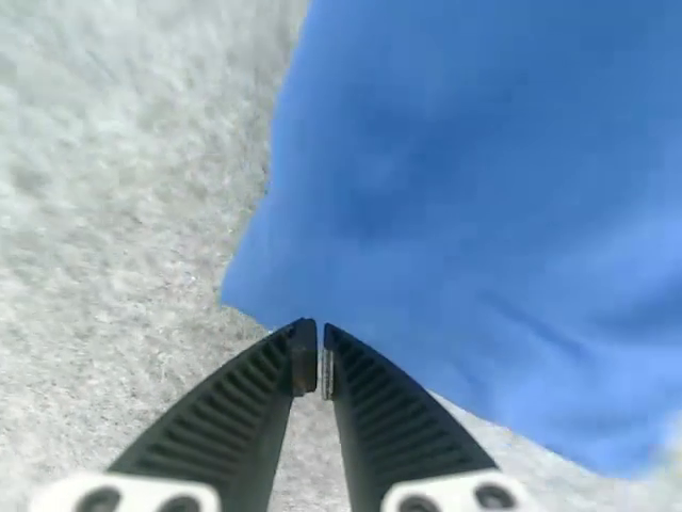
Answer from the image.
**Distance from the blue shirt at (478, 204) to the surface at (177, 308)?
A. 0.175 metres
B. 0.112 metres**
B

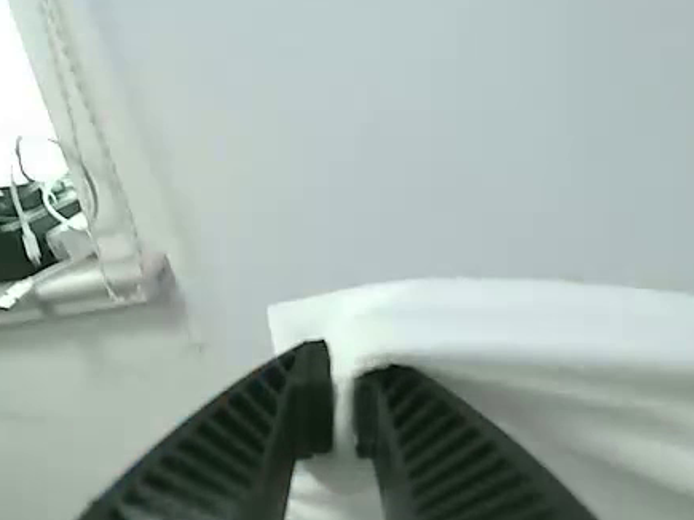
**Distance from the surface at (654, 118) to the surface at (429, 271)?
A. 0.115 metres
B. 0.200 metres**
B

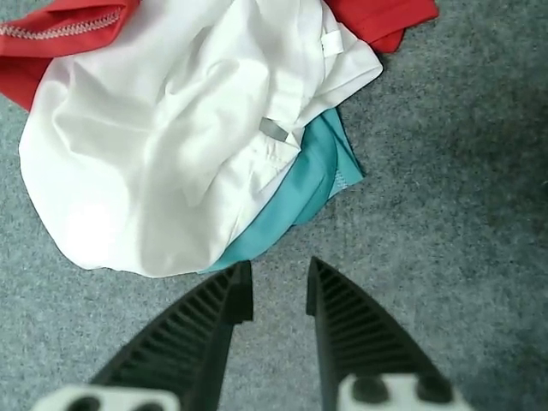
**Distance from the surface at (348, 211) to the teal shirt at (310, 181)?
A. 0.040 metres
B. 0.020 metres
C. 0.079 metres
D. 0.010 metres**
A

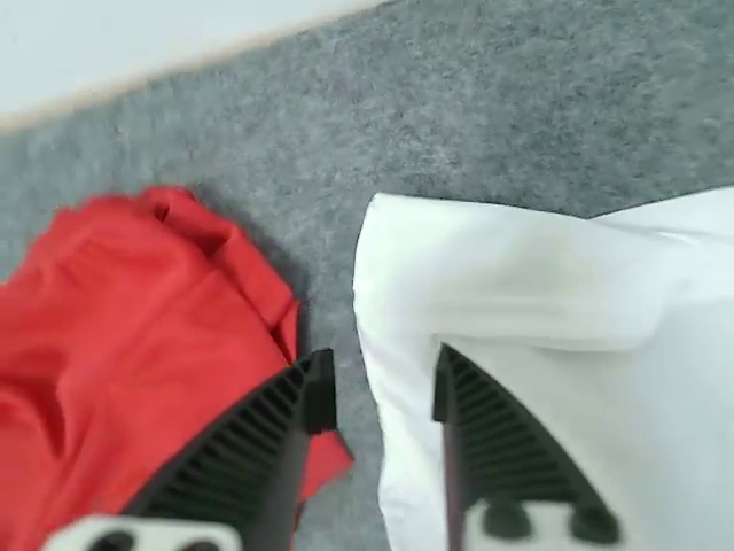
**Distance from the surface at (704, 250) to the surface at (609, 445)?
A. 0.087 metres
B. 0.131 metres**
A

